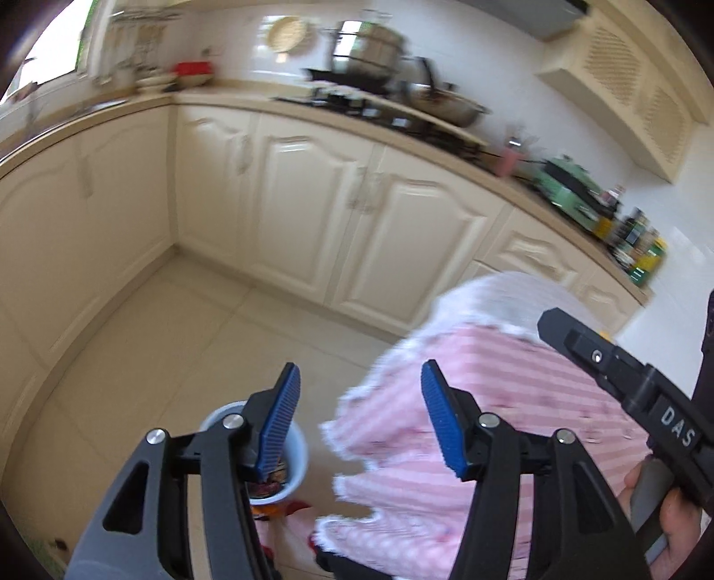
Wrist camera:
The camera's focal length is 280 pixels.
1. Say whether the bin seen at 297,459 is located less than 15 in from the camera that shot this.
no
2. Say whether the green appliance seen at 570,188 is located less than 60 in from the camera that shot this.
yes
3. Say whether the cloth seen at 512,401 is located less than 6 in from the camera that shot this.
no
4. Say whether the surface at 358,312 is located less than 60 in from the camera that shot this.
yes
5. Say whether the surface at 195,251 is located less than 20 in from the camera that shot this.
no
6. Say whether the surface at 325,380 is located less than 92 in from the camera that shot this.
yes
